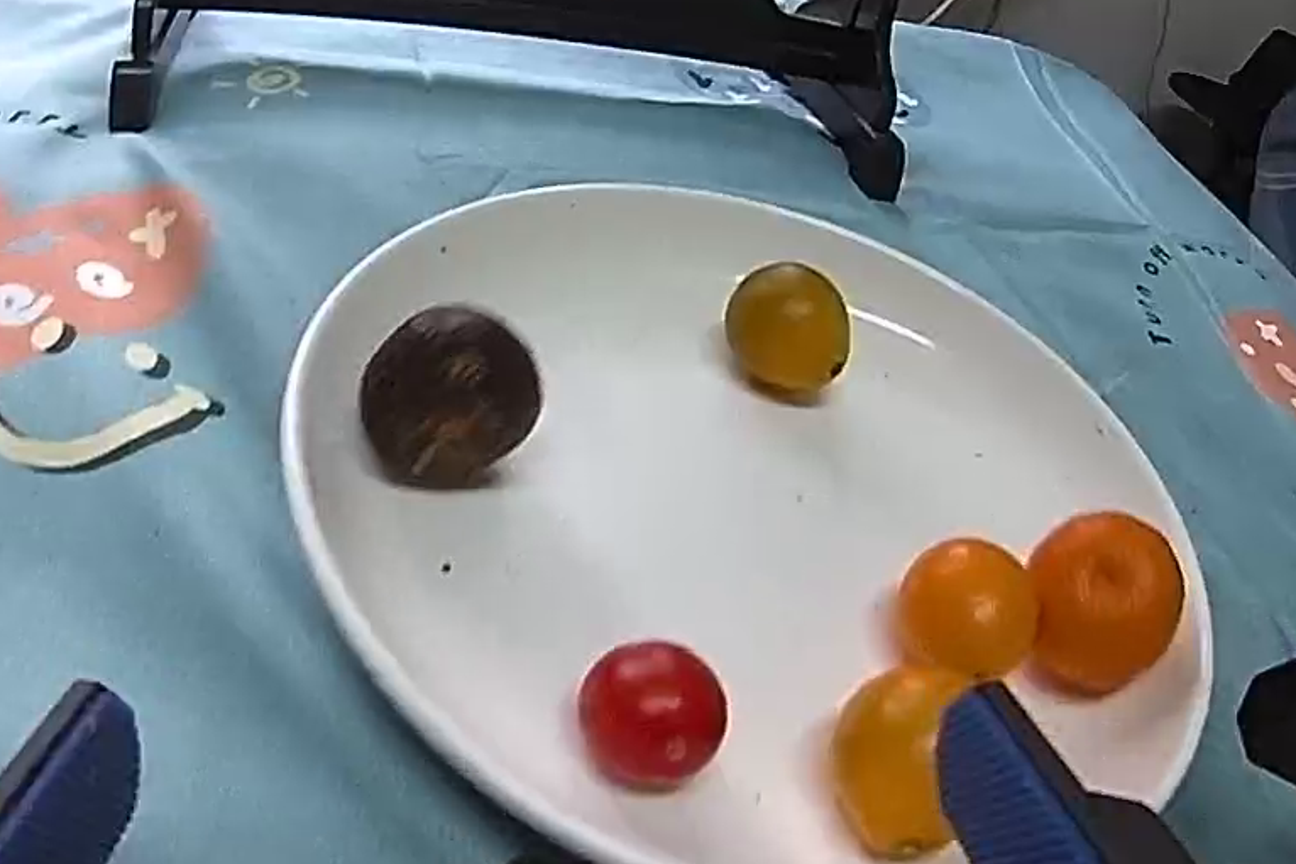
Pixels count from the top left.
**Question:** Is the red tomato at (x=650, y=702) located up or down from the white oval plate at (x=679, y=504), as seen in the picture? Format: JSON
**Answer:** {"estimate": "down"}

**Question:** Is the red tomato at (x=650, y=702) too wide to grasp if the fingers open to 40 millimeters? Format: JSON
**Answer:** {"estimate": false}

